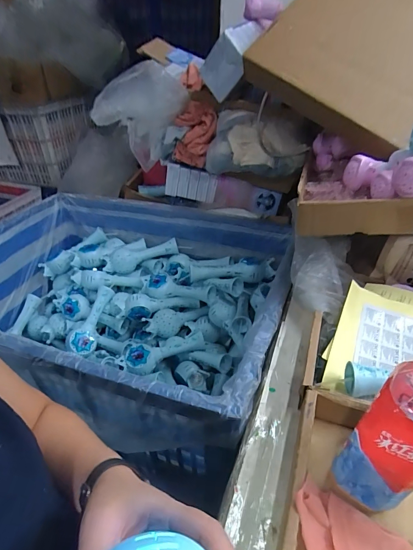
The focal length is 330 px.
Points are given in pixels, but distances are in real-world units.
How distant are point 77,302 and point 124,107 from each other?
0.54 m

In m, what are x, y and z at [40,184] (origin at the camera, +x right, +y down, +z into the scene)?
(-0.968, -0.499, 2.024)

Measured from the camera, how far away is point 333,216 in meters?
0.58

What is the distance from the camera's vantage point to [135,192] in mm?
1103

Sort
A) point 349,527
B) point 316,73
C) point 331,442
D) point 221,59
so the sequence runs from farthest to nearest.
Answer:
1. point 221,59
2. point 316,73
3. point 331,442
4. point 349,527

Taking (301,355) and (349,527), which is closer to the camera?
(349,527)

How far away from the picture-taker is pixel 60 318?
96.3 cm

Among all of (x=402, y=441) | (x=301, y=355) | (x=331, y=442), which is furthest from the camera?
(x=301, y=355)

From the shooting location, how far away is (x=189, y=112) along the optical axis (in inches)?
37.46

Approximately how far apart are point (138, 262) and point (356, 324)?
0.68 meters

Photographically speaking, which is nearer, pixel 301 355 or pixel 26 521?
pixel 26 521

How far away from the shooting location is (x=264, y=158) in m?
0.87

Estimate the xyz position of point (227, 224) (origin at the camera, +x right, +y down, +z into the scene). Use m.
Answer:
(0.055, -0.126, 0.973)

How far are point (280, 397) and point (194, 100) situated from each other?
0.78 metres

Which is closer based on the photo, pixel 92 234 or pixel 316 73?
pixel 316 73

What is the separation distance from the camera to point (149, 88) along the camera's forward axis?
892 millimetres

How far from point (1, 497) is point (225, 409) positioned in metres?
0.29

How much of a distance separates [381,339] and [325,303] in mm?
103

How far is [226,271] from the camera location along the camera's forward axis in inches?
36.26

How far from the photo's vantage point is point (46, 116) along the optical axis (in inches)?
73.95

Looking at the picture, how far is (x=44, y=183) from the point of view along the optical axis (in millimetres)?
2010

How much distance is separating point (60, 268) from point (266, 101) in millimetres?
734

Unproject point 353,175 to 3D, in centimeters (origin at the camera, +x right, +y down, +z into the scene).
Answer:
(24.6, -15.7, 61.4)
